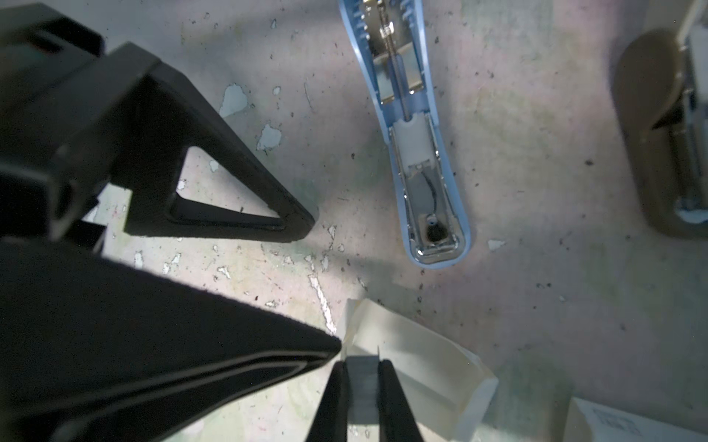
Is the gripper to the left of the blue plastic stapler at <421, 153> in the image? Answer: Yes.
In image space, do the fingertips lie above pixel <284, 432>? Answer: Yes.
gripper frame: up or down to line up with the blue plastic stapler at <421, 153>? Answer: Up.
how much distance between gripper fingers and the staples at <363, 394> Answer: ~1.1 centimeters.
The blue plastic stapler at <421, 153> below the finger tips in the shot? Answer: No.
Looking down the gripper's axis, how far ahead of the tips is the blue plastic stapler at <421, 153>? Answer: ~4.4 centimeters.
